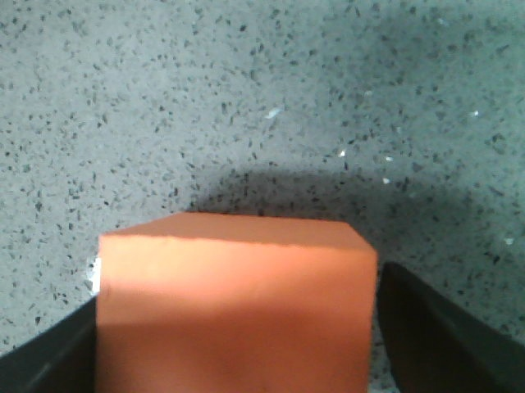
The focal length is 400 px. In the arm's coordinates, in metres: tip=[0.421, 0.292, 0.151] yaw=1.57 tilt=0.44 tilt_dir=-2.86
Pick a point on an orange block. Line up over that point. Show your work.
Orange block: pixel (234, 304)
Going straight down, the gripper lands at: (270, 297)
Error right in the image ≈ -0.004 m
Error up in the image ≈ 0.005 m
Image right, in the arm's axes = (cos(yaw), sin(yaw)) = (cos(1.57), sin(1.57)) = (0.001, 1.000)
Image up, in the arm's axes = (-sin(yaw), cos(yaw)) = (-1.000, 0.001)
Move = error right × image right + error up × image up = -0.004 × (0.001, 1.000) + 0.005 × (-1.000, 0.001) = (-0.005, -0.004) m
Target = tip + move = (0.421, 0.292) + (-0.005, -0.004) = (0.416, 0.288) m
Length of the move = √((-0.005)² + (-0.004)²) = 0.006 m
Lined up before the move (within 0.02 m)? 0.006 < 0.02, so yes
